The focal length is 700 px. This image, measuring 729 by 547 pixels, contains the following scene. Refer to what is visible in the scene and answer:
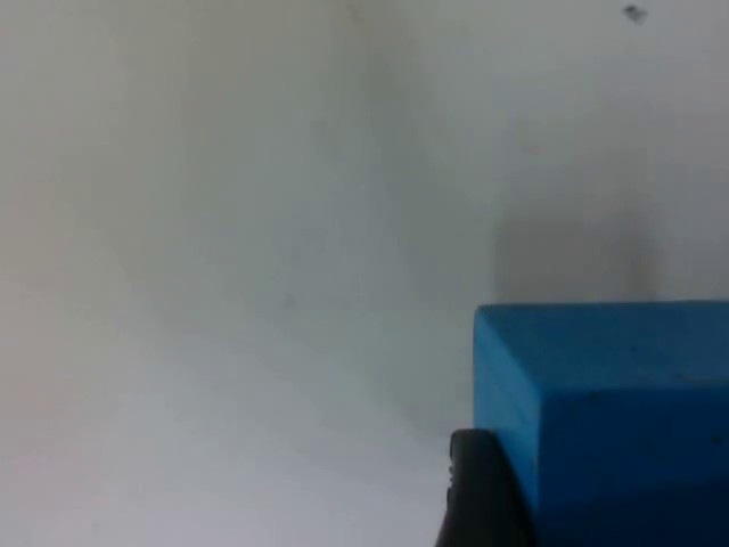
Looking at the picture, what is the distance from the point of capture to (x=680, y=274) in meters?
0.150

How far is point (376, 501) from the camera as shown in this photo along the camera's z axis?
16.5cm

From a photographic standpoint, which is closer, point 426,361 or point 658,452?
point 658,452

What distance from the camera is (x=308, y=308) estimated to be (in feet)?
0.504

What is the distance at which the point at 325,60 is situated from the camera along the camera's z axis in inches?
5.49

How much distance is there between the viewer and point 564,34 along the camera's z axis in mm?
137

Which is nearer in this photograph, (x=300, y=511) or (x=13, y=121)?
(x=13, y=121)

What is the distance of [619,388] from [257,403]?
0.301 feet

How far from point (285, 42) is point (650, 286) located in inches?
3.60

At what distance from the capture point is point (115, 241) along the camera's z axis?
0.150 meters

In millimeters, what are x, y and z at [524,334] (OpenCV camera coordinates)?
(26, 8, 118)

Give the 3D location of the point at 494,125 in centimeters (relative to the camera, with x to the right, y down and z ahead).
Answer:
(2.6, -3.3, 14.2)

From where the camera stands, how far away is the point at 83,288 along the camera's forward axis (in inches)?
6.04

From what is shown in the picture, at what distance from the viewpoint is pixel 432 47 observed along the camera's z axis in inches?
5.45

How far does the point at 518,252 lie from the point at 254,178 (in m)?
0.058

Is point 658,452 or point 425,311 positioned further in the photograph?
point 425,311
